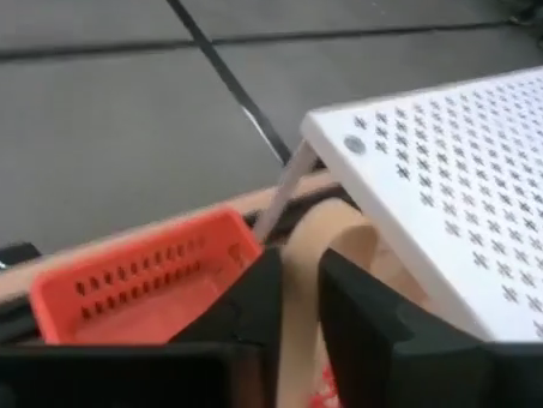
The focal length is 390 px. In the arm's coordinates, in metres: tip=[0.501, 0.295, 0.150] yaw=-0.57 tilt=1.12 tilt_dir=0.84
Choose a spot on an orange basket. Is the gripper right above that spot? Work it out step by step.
Orange basket: at (125, 298)
Going straight down, the gripper lands at: (303, 263)
Gap right in the image: about -0.055 m
Gap up in the image: about 0.048 m (measured parallel to the ground, though from here the point appears below the landing spot)
Image right, in the arm's axes = (cos(yaw), sin(yaw)) = (cos(-0.57), sin(-0.57)) = (0.842, -0.540)
Image up, in the arm's axes = (-sin(yaw), cos(yaw)) = (0.540, 0.842)
Move = gap right * image right + gap up * image up = -0.055 * (0.842, -0.540) + 0.048 * (0.540, 0.842) = (-0.020, 0.070) m
Target = tip + move = (0.501, 0.295) + (-0.020, 0.070) = (0.481, 0.365) m
Length of the move = sqrt((-0.020)^2 + 0.070^2) = 0.073 m
Lined up (within 0.02 m)? 0.073 >= 0.02, so no
